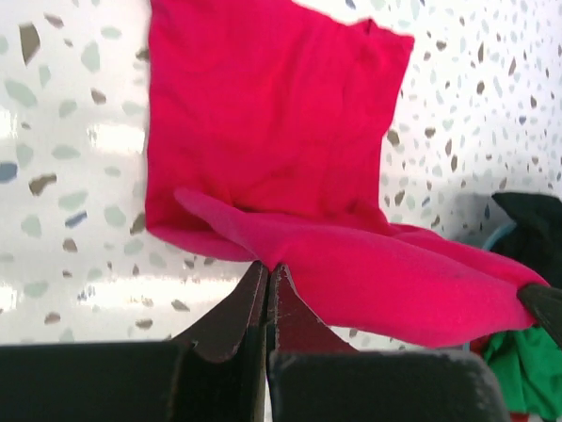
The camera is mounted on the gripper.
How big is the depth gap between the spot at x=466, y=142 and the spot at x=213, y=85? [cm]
16.6
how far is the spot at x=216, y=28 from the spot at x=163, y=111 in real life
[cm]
8.6
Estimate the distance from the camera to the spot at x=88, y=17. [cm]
27.0
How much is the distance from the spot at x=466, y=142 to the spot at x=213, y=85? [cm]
34.7
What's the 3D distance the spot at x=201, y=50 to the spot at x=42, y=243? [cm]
19.4
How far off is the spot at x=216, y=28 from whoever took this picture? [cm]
31.0
